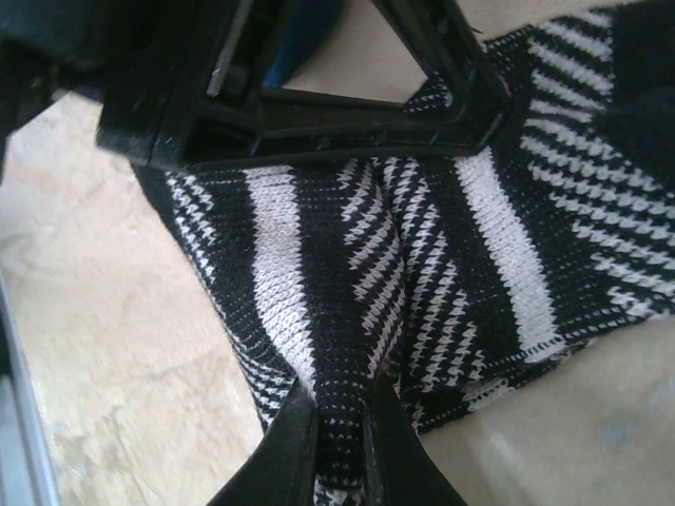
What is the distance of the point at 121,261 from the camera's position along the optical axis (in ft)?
0.681

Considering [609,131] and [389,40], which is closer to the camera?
[609,131]

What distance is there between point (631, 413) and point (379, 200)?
0.224 ft

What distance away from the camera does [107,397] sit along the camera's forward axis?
0.186m

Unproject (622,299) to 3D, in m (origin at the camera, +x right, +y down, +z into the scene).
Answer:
(0.054, 0.009, 0.078)

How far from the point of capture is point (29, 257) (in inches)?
10.93

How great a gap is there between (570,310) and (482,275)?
1.9cm

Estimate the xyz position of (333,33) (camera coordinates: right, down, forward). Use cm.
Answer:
(0.0, -8.4, 16.0)

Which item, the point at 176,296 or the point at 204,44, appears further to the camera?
the point at 176,296

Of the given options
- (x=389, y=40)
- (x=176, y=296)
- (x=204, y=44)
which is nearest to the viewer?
(x=204, y=44)

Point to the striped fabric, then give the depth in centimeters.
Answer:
(422, 253), 10.1 centimeters

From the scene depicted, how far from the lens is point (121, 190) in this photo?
0.741ft

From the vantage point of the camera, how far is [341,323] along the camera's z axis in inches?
3.08

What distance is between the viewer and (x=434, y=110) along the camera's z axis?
0.344 ft

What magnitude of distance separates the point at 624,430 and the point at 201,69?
0.340ft

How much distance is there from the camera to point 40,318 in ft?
0.803

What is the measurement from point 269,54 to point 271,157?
1.9 centimetres

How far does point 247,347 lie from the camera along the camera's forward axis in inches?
3.46
